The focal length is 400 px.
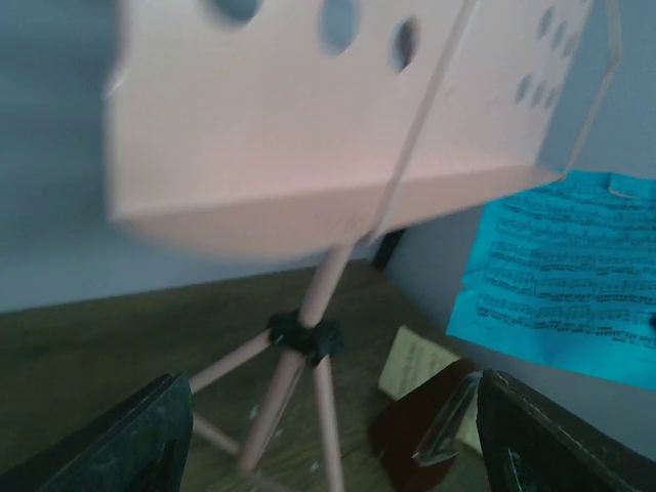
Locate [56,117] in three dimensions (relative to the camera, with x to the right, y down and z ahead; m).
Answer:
(-0.326, -0.157, 0.471)

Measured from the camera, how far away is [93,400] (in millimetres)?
507

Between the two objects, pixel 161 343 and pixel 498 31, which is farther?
pixel 161 343

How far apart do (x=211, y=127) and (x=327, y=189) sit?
6.0 cm

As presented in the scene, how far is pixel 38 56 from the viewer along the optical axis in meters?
0.429

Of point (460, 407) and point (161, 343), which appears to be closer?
point (460, 407)

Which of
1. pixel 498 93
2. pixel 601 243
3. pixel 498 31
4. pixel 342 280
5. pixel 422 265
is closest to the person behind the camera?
pixel 498 31

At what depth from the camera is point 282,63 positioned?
0.121 metres

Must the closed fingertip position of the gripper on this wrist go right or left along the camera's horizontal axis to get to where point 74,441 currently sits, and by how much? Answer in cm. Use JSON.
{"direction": "left", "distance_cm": 4.0}

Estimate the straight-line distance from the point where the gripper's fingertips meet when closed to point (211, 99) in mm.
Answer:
84

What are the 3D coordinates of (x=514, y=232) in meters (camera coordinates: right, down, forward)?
(0.206, -0.020, 0.452)

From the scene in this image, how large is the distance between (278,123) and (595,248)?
405mm

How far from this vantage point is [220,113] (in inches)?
4.42

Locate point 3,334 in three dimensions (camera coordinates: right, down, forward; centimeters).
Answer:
(-44.5, 11.5, 53.8)

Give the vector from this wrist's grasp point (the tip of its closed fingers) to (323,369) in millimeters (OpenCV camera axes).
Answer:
(-8, 69, 254)

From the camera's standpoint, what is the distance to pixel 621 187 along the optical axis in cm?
43.6

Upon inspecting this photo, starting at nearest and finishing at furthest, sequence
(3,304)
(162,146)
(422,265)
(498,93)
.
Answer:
(162,146), (498,93), (3,304), (422,265)

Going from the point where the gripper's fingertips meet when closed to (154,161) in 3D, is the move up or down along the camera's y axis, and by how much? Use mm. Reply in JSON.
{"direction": "up", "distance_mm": 57}

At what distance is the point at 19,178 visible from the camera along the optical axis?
0.486 meters

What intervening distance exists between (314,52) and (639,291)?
0.385 meters

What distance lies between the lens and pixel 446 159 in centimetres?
23.5

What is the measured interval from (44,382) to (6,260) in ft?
0.564

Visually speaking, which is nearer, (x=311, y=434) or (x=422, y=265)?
(x=311, y=434)

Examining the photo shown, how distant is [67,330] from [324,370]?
1.445ft

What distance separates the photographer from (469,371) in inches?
19.61

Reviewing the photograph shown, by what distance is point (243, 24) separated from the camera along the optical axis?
0.348 ft

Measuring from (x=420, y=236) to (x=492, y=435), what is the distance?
0.947 meters
